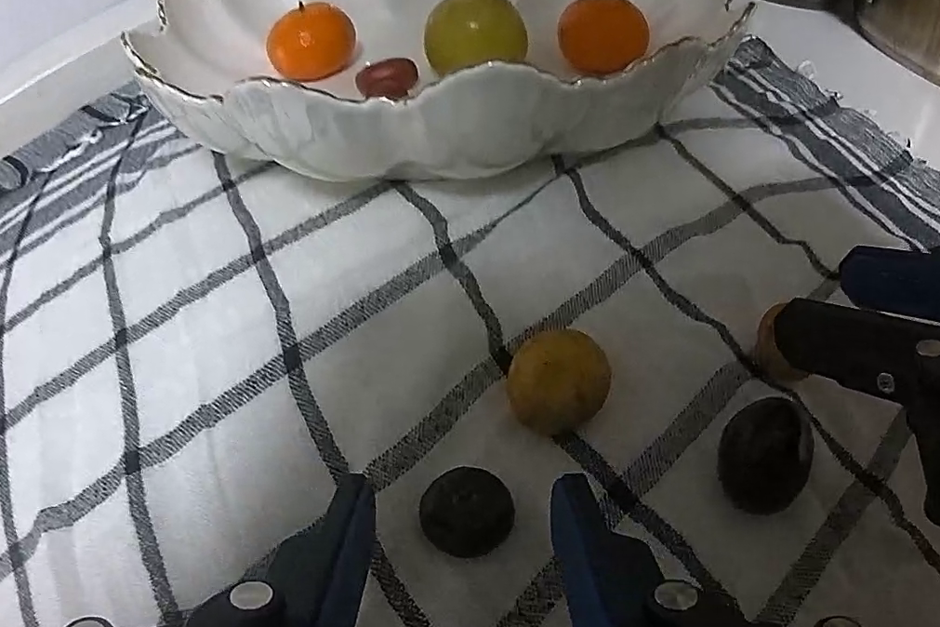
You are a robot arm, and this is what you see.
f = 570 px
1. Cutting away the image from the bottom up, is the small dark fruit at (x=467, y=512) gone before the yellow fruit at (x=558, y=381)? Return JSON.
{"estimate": "yes"}
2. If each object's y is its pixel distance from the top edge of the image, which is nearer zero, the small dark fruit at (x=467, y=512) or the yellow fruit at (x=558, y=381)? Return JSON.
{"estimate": "the yellow fruit"}
